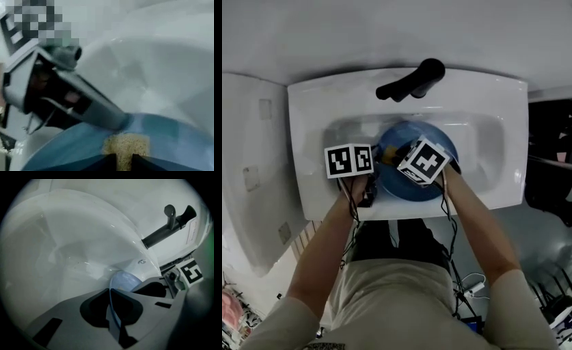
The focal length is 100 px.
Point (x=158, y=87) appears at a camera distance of 6.3 in.
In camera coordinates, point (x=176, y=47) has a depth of 4.1 in.
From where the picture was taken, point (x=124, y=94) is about 9.3 in away.
